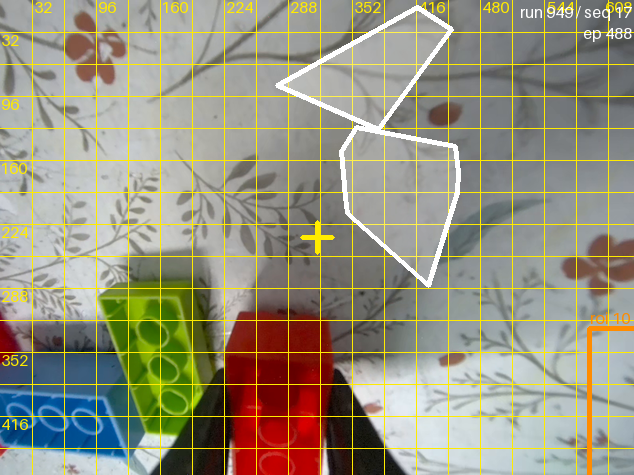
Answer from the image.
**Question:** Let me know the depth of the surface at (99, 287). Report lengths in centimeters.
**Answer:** 10.0 cm

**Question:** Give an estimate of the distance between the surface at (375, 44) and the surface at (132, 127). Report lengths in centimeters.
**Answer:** 7.7 cm

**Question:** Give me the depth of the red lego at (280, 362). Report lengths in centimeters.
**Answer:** 7.6 cm

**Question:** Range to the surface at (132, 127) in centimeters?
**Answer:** 7.9 cm

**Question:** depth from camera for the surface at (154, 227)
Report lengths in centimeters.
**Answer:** 9.1 cm

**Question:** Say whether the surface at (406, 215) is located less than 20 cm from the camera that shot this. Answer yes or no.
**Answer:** yes

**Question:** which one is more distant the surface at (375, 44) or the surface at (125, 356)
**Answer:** the surface at (125, 356)

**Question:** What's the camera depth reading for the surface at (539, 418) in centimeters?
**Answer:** 11.3 cm

